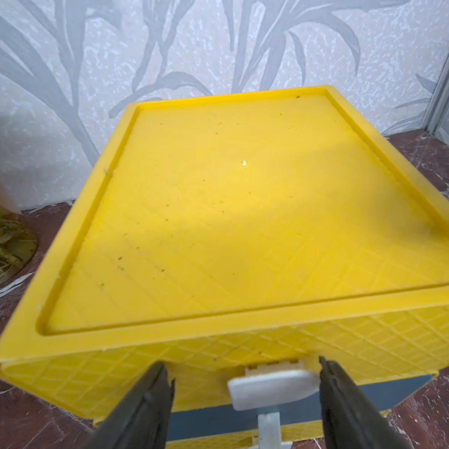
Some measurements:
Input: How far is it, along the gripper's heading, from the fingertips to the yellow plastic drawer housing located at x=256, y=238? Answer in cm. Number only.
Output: 3.9
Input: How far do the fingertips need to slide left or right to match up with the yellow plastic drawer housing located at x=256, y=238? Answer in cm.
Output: 0.6 right
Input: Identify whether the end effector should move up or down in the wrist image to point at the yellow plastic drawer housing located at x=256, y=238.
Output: up
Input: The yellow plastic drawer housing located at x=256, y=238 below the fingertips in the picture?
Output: no
